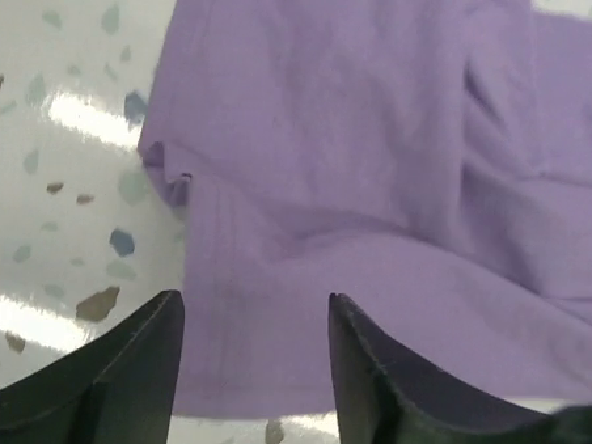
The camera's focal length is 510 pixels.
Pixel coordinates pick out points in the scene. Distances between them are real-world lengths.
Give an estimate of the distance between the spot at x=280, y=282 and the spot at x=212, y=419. In the real scene, the spot at x=280, y=282 and the spot at x=212, y=419 are separated by 8.9 cm, point to point.
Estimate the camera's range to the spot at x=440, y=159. The photo places the spot at x=440, y=159 at a depth of 31.8 cm.
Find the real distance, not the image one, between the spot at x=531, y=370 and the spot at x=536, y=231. The spot at x=531, y=370 and the spot at x=536, y=231 are 8.5 cm apart.
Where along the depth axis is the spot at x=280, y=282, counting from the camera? The spot at x=280, y=282 lies at roughly 27.7 cm from the camera.
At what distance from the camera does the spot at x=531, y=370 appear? The z-distance from the camera to the spot at x=531, y=370 is 31.3 cm.
